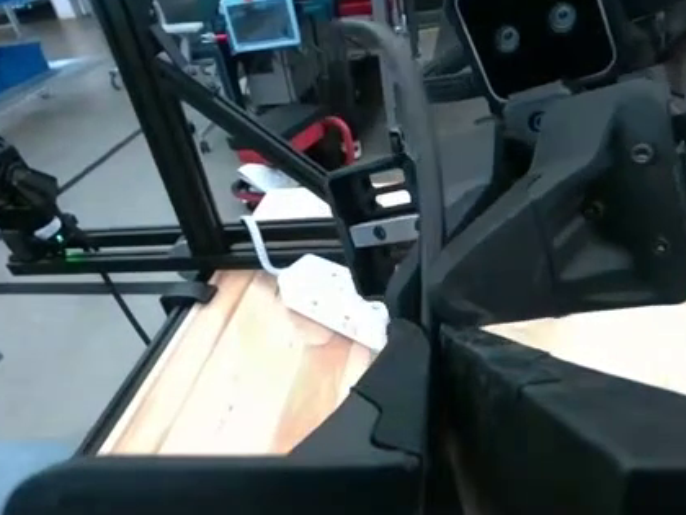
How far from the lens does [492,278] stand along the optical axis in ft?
0.422

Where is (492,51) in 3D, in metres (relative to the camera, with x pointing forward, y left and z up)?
(0.170, -0.049, 0.068)

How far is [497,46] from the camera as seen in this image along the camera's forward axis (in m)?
0.169

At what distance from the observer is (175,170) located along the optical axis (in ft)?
1.805

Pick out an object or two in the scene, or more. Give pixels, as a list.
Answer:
- black cable [430, 169]

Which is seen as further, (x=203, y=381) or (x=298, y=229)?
(x=298, y=229)

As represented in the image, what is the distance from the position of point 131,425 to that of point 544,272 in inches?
15.53

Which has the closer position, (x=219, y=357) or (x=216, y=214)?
(x=219, y=357)

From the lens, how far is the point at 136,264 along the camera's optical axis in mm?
616

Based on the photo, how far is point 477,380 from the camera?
77mm

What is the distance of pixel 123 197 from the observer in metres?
2.577

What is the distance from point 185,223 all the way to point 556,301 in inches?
19.78

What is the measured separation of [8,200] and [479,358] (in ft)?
2.315

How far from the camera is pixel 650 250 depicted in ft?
0.434

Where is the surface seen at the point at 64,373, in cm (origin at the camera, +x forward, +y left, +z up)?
(169.2, 86.3, -36.0)

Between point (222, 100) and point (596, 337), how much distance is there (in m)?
0.392

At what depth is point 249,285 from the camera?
0.561 meters
